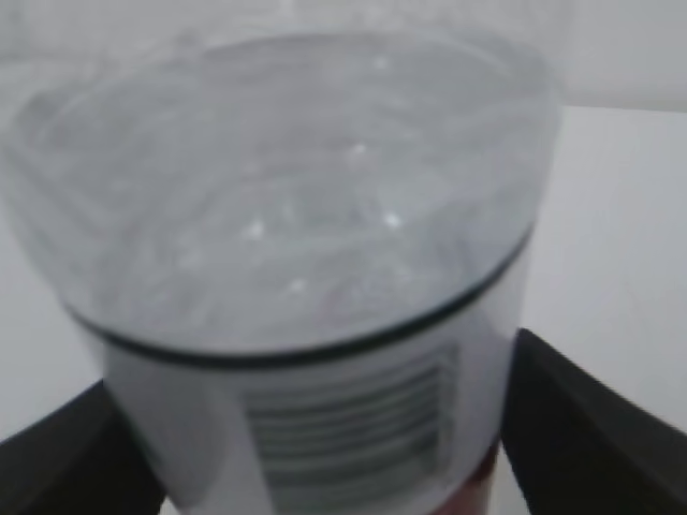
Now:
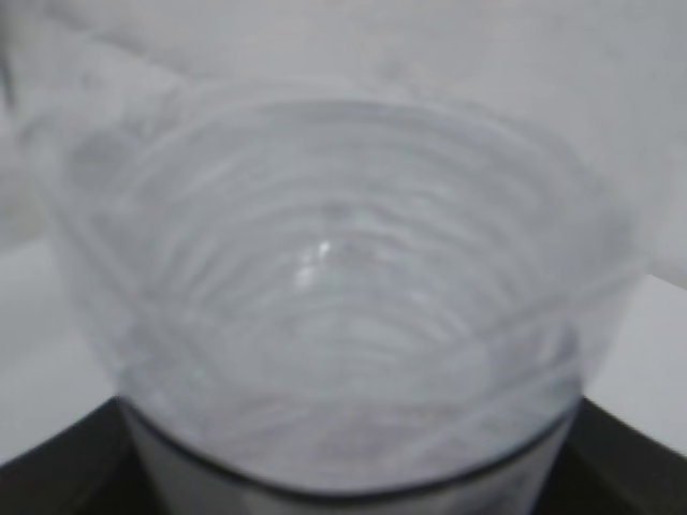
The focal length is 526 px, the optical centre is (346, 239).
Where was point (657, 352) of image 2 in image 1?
[562, 157]
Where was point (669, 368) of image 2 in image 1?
[577, 167]
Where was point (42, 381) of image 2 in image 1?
out of view
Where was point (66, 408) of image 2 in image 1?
out of view
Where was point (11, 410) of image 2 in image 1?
out of view
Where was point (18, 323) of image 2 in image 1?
out of view
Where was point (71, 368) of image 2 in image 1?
out of view
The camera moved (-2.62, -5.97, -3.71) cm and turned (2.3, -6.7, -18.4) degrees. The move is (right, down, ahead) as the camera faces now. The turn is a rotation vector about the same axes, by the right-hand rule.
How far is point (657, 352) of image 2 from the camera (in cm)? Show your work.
In image 1: (562, 157)
Lens distortion: small
With the camera's turn undone = (562, 157) rotated by (-2.3, 6.7, 18.4) degrees = (649, 260)
Parallax in y = 260 - 352 = -92 px
Pixels from centre = 260 - 239 = 21 px
Depth = (focal length * move down - pixels from centre * move ahead) / parallax = (526 * (-5.97) - 21 * (-3.71)) / (-92) = (-3140.22 - (-77.91)) / (-92) = -3062.31 / (-92) = 33.3 cm
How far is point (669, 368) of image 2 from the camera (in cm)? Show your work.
In image 1: (577, 167)
Lens distortion: small
With the camera's turn undone = (577, 167) rotated by (-2.3, 6.7, 18.4) degrees = (662, 276)
Parallax in y = 276 - 368 = -92 px
Pixels from centre = 276 - 239 = 37 px
Depth = (focal length * move down - pixels from centre * move ahead) / parallax = (526 * (-5.97) - 37 * (-3.71)) / (-92) = (-3140.22 - (-137.27)) / (-92) = -3002.95 / (-92) = 32.6 cm
